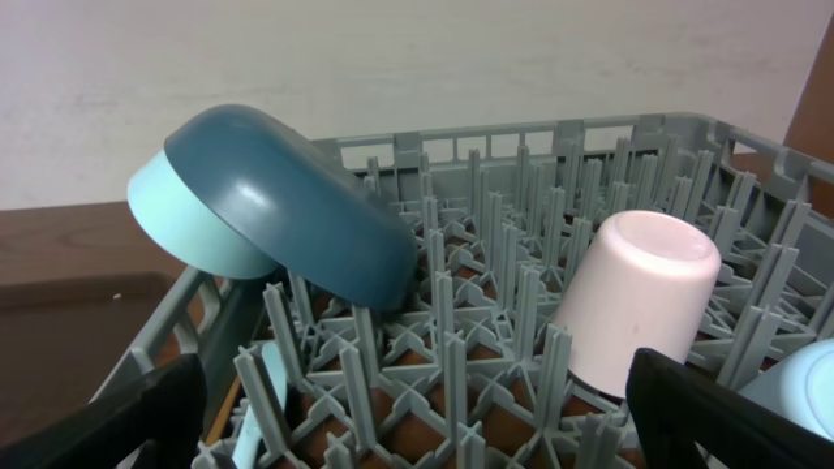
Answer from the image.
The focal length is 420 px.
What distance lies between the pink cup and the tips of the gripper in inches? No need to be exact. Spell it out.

six inches

